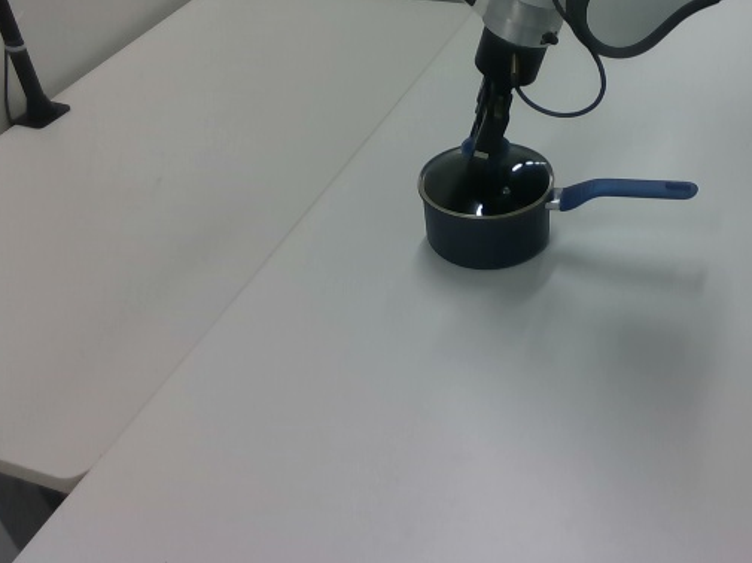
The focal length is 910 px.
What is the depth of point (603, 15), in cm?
83.4
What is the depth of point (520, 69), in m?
0.988
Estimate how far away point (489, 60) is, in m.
0.992
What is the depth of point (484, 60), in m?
0.997
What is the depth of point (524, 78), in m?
1.000
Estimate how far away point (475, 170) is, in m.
1.063
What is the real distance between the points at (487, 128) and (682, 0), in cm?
26.5
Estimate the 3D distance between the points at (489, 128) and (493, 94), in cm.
3.8
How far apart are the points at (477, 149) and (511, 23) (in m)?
0.151
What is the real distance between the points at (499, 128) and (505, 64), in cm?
7.0
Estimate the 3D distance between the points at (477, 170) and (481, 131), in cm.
7.1
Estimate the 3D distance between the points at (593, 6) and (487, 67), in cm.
18.8
